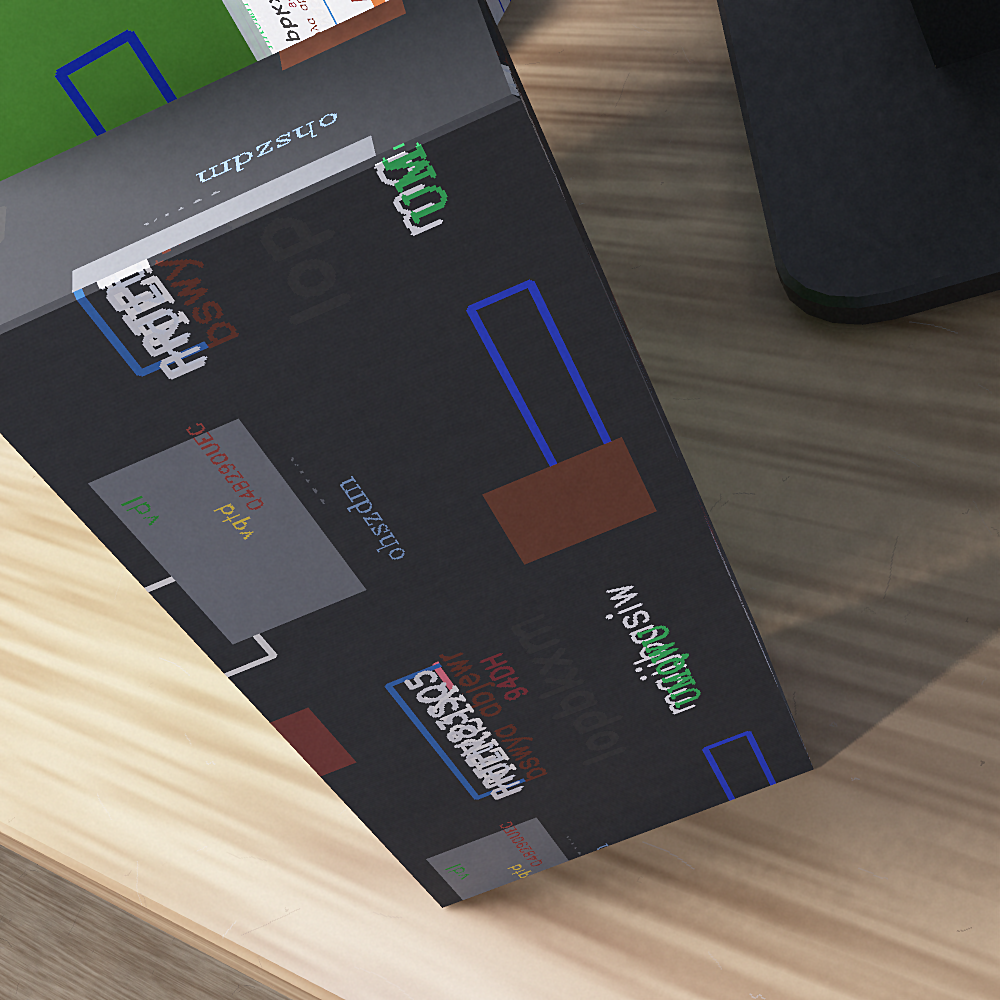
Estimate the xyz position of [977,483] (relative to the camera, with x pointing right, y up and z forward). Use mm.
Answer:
(108, 4, 344)

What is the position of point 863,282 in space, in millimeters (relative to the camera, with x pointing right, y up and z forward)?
(91, 55, 382)

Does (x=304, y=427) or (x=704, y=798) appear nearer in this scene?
(x=304, y=427)

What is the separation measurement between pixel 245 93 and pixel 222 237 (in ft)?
0.097

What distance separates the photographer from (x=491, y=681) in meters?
0.272

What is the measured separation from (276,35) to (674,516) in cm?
34.1

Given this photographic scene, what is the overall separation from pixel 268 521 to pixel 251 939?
0.144 m

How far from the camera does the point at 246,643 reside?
0.252 metres

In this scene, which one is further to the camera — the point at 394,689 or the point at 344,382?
the point at 394,689

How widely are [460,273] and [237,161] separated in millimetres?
33

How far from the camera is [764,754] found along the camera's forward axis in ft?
1.005

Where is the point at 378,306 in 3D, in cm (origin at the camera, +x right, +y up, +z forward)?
(-1.7, 2.7, 20.8)

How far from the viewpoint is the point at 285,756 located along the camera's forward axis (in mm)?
368

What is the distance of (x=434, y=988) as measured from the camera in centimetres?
31.6

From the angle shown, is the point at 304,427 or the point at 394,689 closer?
the point at 304,427

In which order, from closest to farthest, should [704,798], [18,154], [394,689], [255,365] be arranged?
1. [255,365]
2. [18,154]
3. [394,689]
4. [704,798]

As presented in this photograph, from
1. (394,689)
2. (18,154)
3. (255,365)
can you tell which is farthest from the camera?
(394,689)

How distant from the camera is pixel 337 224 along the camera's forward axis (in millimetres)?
197

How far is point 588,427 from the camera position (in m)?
0.232

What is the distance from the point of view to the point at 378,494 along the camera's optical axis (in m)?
0.233

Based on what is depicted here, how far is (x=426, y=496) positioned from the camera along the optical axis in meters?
0.236

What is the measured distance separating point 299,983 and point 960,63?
29.7 cm

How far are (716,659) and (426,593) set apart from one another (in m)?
0.061
